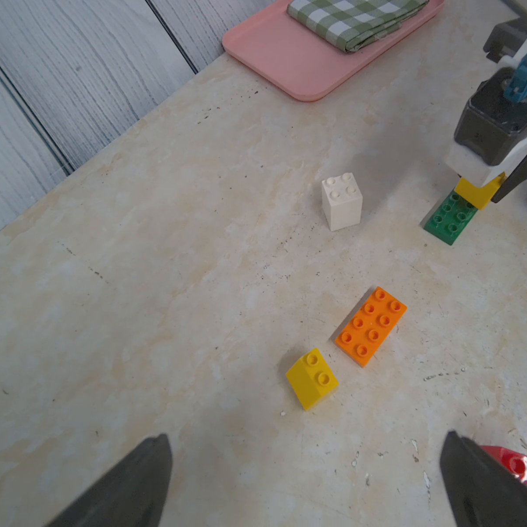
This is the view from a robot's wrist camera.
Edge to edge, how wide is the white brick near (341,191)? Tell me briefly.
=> About 37 millimeters, judging by the image.
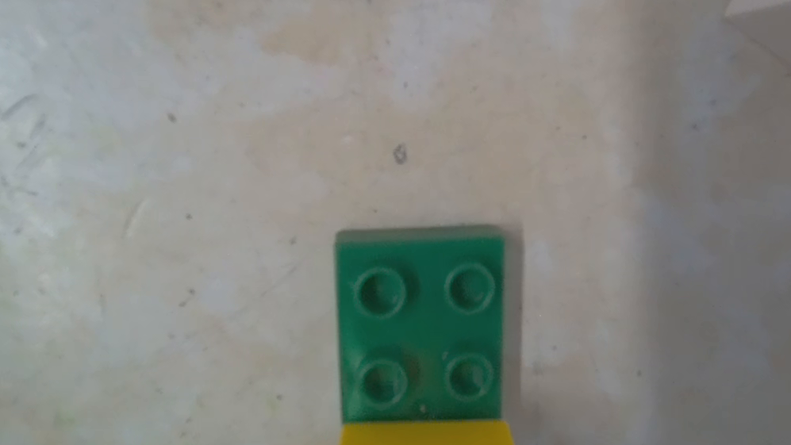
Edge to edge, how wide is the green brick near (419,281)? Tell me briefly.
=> About 29 millimeters, judging by the image.
